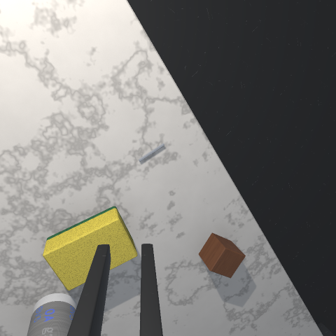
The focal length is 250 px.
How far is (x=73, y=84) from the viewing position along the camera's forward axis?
11.28 inches

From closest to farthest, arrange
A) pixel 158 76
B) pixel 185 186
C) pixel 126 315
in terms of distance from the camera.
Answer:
pixel 158 76 < pixel 185 186 < pixel 126 315

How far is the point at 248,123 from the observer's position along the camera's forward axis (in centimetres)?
109.9

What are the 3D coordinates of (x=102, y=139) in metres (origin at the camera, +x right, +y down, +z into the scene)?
(-0.086, -0.037, 0.316)

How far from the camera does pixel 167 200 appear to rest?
0.37m

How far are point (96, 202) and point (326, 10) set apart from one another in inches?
48.50

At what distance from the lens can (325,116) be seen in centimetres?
121.5

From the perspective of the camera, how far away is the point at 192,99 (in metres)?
0.99

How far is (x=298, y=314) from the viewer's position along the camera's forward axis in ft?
1.82

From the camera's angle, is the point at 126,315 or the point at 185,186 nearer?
the point at 185,186

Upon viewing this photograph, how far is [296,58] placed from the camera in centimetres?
107.8

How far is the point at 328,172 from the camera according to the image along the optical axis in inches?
52.18

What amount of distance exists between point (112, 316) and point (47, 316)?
0.12 meters

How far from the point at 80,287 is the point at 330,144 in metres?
1.33

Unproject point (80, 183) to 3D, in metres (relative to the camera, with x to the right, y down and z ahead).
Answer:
(-0.118, 0.020, 0.324)

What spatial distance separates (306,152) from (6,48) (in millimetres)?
1296

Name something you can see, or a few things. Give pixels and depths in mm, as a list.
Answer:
- sponge [82,245]: 309 mm
- cube [221,255]: 379 mm
